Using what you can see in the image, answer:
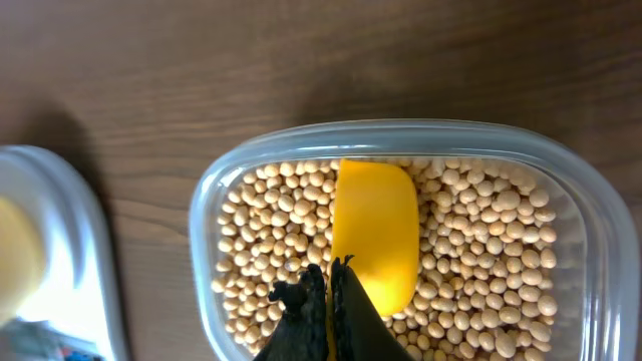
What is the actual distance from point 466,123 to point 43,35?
1.066 ft

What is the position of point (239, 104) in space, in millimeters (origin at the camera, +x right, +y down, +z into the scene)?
(-51, -48, 210)

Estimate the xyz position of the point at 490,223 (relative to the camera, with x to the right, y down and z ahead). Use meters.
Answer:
(0.071, 0.018, 0.134)

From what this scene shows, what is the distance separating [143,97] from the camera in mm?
236

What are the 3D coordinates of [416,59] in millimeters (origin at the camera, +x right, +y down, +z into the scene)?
(52, -63, 171)

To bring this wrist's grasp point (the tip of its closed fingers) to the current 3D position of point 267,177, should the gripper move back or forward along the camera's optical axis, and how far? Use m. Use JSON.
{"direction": "forward", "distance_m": 0.051}

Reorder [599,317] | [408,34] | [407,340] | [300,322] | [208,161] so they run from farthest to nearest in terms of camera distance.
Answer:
[208,161], [408,34], [407,340], [599,317], [300,322]

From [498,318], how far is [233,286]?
0.380 feet

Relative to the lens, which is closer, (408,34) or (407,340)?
(407,340)

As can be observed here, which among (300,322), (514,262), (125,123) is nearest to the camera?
(300,322)

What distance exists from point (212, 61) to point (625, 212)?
0.22m

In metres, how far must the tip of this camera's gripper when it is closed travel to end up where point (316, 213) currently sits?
0.05

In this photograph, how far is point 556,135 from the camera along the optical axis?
0.15 metres

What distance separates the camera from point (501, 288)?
0.13 m

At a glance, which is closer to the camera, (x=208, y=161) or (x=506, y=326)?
(x=506, y=326)

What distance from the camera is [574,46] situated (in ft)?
0.48

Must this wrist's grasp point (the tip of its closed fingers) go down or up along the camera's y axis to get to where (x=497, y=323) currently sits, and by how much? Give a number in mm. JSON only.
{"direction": "down", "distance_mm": 25}

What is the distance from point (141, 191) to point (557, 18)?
280mm

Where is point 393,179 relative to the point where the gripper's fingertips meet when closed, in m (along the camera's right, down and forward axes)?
(0.029, -0.034, 0.031)

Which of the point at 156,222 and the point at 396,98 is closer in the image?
the point at 396,98

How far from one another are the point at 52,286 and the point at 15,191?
0.08 meters

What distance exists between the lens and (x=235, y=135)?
0.706 feet

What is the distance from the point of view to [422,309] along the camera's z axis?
14.6 centimetres

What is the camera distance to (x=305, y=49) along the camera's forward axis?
0.19 meters

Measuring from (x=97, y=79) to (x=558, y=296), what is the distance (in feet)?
1.03

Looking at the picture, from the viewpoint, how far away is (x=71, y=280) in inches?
9.85

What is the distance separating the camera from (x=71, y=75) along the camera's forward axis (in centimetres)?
25.7
